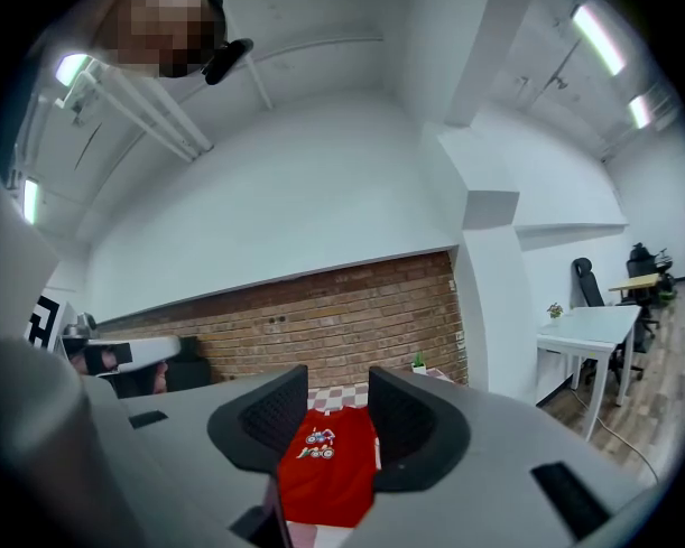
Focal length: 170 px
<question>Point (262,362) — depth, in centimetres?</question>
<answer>91.8 centimetres</answer>
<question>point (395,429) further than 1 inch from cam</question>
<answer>yes</answer>
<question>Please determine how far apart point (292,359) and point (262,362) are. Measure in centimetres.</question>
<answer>20.2 centimetres</answer>
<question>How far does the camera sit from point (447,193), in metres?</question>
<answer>0.811 metres</answer>
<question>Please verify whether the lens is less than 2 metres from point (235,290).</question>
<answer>yes</answer>
